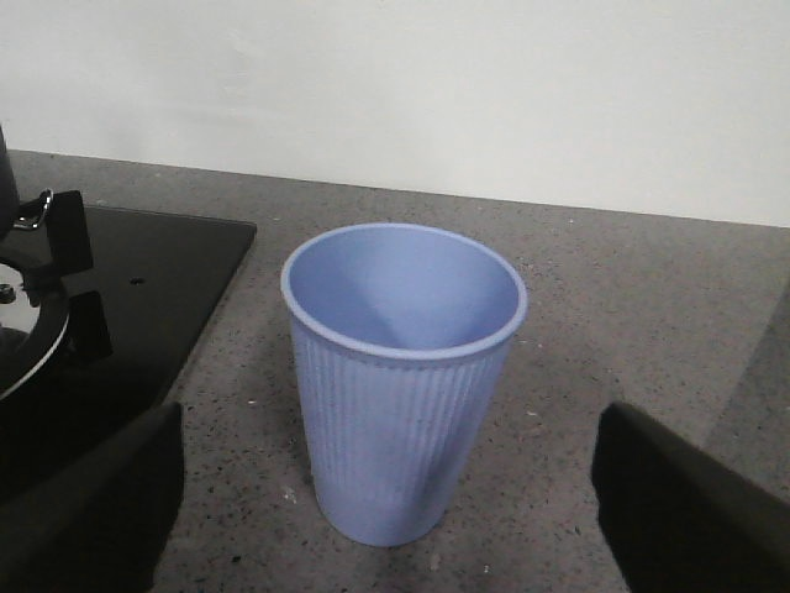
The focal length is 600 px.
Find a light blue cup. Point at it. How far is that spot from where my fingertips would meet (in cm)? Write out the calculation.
Where the fingertips would meet: pixel (403, 448), depth ≈ 11.7 cm
Light blue cup: pixel (407, 311), depth ≈ 25.4 cm
Ahead = object depth - fingertip depth = 25.4 - 11.7 = 13.7 cm
Right of the fingertips ≈ 0.3 cm
Down from the fingertips ≈ -2.0 cm
Straight-line distance = √(ahead² + right² + down²) = √(13.7² + 0.3² + (-2.0)²) = 13.8 cm
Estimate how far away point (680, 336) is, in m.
0.383
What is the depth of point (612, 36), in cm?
45.0
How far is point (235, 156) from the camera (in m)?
0.518
